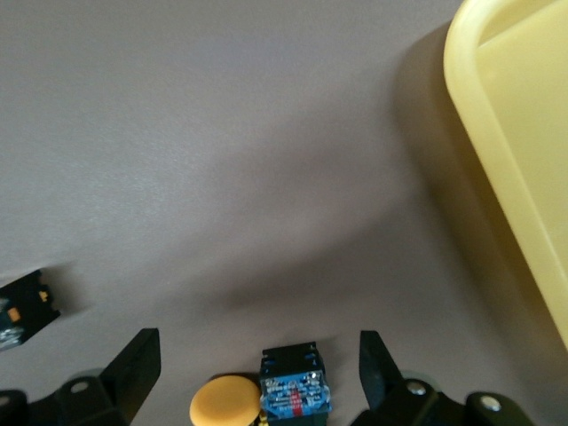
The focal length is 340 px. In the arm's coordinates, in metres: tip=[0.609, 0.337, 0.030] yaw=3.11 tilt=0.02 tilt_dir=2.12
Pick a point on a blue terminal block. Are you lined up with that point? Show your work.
Blue terminal block: pixel (295, 399)
Where the gripper would land: (266, 309)
Offset right in the image: about 0.015 m
Offset up in the image: about -0.040 m
Image right, in the arm's axes = (cos(yaw), sin(yaw)) = (cos(3.11), sin(3.11)) = (-1.000, 0.032)
Image up, in the arm's axes = (-sin(yaw), cos(yaw)) = (-0.032, -1.000)
Move = offset right * image right + offset up * image up = 0.015 * (-1.000, 0.032) + (-0.040) * (-0.032, -1.000) = (-0.014, 0.040) m
New position = tip + move = (0.609, 0.337) + (-0.014, 0.040) = (0.595, 0.377) m
Distance to move = sqrt((-0.014)^2 + 0.040^2) = 0.042 m
Lined up (within 0.02 m)? 0.042 >= 0.02, so no
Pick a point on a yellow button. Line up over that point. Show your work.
Yellow button: pixel (227, 401)
Where the gripper would land: (266, 309)
Offset right in the image: about -0.021 m
Offset up in the image: about -0.044 m
Image right, in the arm's axes = (cos(yaw), sin(yaw)) = (cos(3.11), sin(3.11)) = (-1.000, 0.032)
Image up, in the arm's axes = (-sin(yaw), cos(yaw)) = (-0.032, -1.000)
Move = offset right * image right + offset up * image up = -0.021 * (-1.000, 0.032) + (-0.044) * (-0.032, -1.000) = (0.022, 0.043) m
New position = tip + move = (0.609, 0.337) + (0.022, 0.043) = (0.631, 0.380) m
Distance to move = sqrt(0.022^2 + 0.043^2) = 0.048 m
Already lined up (within 0.02 m)? 0.048 >= 0.02, so no
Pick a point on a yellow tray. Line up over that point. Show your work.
Yellow tray: pixel (506, 53)
Where the gripper would land: (266, 309)
Offset right in the image: about 0.131 m
Offset up in the image: about 0.139 m
Image right, in the arm's axes = (cos(yaw), sin(yaw)) = (cos(3.11), sin(3.11)) = (-1.000, 0.032)
Image up, in the arm's axes = (-sin(yaw), cos(yaw)) = (-0.032, -1.000)
Move = offset right * image right + offset up * image up = 0.131 * (-1.000, 0.032) + 0.139 * (-0.032, -1.000) = (-0.135, -0.135) m
New position = tip + move = (0.609, 0.337) + (-0.135, -0.135) = (0.474, 0.202) m
Distance to move = sqrt((-0.135)^2 + (-0.135)^2) = 0.191 m
Already lined up (within 0.02 m)? 0.191 >= 0.02, so no
